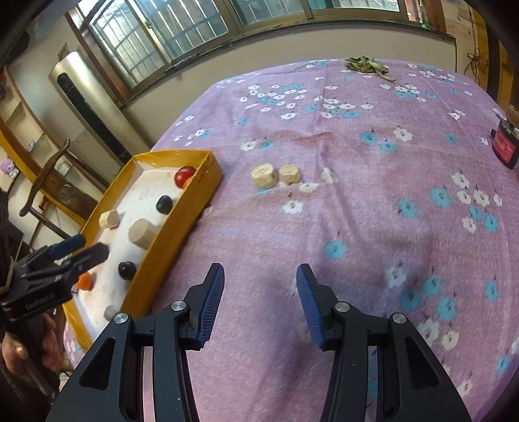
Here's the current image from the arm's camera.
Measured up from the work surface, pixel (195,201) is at 17 mm.
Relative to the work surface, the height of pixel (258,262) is 0 mm.
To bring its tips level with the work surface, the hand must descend 39 mm.
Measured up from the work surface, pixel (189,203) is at 24 mm.
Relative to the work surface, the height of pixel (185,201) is 30 mm.
